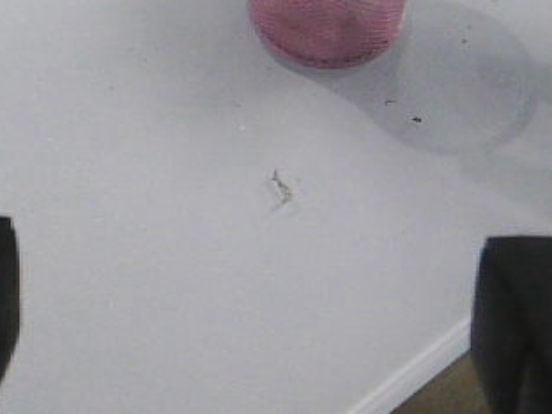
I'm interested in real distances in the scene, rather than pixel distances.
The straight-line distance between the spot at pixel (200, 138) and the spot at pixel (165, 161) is 2.0 cm.
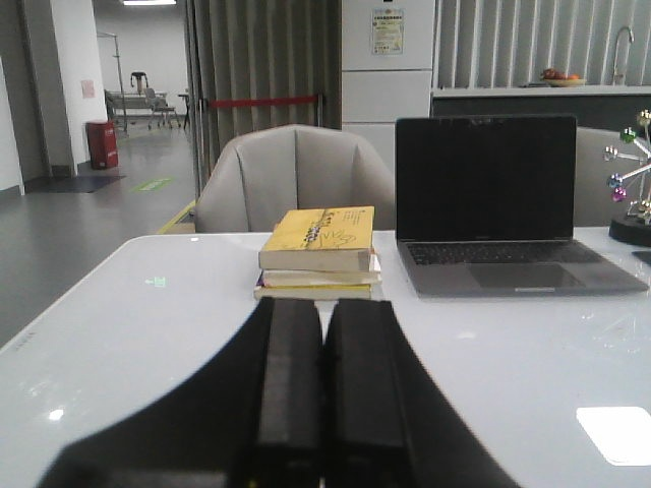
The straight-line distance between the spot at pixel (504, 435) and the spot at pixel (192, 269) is 50.5 cm.
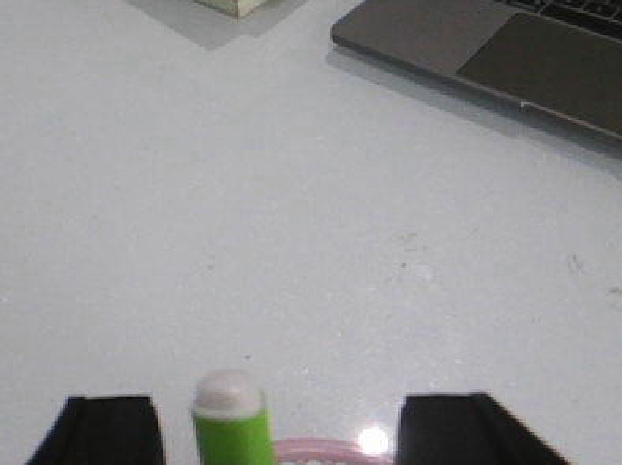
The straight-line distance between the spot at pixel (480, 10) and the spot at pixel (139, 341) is 30.9 cm.
